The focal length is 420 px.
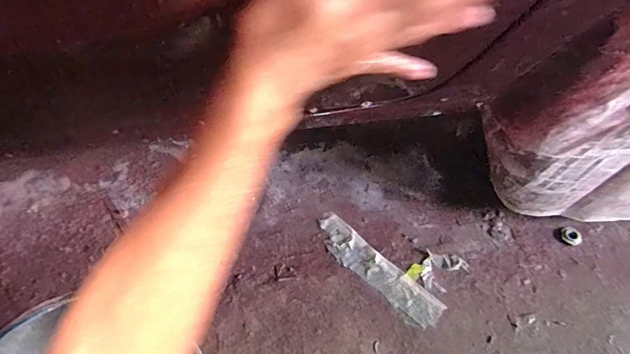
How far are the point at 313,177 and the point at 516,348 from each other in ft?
1.43

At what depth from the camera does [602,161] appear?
0.55 m

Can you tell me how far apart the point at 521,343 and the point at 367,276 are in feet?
0.79

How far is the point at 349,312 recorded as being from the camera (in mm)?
661

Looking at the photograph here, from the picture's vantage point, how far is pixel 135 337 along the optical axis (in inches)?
9.67

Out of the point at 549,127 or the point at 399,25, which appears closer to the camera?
the point at 399,25

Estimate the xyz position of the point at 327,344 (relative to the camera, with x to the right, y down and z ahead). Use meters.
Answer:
(0.018, 0.253, 0.634)

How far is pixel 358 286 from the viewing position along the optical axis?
0.69m

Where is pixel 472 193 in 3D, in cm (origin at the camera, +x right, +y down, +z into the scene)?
(28.3, 2.9, 75.4)

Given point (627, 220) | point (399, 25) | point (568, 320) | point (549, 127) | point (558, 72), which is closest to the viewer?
point (399, 25)

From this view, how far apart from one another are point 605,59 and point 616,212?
1.179ft

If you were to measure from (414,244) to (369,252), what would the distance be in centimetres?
7.9

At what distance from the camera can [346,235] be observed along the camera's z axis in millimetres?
744

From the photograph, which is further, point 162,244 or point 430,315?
point 430,315

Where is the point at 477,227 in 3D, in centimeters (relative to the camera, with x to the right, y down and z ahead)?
(28.1, 8.7, 72.5)

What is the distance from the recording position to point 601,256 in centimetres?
66.8

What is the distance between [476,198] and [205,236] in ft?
1.96

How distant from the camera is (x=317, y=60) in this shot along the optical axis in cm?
29.9

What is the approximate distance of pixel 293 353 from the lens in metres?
0.63

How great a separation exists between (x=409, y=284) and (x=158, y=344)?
506mm

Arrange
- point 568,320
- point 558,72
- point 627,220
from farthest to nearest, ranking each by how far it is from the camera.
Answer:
1. point 627,220
2. point 568,320
3. point 558,72

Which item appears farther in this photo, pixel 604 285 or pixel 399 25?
pixel 604 285

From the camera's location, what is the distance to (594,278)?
65.3cm
